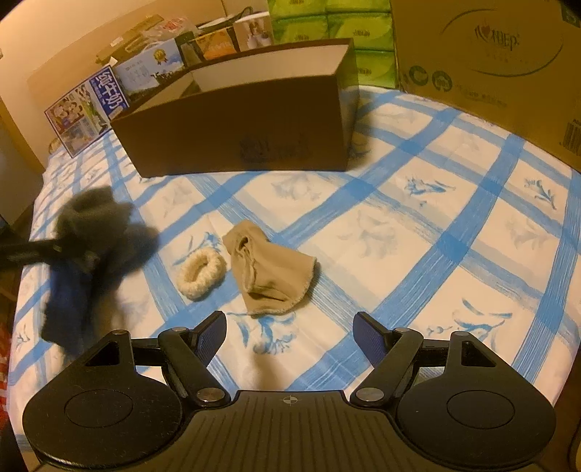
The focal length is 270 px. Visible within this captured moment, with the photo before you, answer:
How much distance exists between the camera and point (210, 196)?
1.059 ft

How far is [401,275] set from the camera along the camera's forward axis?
208 millimetres

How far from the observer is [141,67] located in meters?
0.65

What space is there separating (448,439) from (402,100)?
487mm

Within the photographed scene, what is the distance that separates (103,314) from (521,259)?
430mm

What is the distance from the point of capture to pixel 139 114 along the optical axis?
29.4 centimetres

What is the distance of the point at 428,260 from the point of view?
20.9 centimetres

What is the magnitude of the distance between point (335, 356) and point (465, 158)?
0.28 meters

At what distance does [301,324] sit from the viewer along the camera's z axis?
7.91 inches

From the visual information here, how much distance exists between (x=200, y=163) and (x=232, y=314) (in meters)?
0.23

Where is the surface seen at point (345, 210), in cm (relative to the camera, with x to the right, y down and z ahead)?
(5.5, -3.9, 26.3)

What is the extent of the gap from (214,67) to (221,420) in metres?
0.58

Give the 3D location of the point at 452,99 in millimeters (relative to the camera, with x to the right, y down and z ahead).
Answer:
(282, -262, 355)

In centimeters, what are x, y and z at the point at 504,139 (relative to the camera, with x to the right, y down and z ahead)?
(31.8, -16.5, 28.3)

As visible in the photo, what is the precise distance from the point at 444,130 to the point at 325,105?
0.20 meters

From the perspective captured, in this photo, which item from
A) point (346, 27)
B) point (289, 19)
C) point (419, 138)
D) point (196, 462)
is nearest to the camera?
point (196, 462)

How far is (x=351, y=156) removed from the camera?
315mm

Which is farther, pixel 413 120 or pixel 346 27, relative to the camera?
pixel 346 27

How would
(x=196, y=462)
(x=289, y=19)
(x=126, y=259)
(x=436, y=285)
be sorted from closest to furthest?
(x=196, y=462)
(x=436, y=285)
(x=126, y=259)
(x=289, y=19)

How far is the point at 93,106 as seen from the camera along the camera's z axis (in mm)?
647

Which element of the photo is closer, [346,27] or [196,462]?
[196,462]

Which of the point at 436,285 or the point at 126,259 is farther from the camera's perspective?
the point at 126,259

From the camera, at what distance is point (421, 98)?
39.2 centimetres
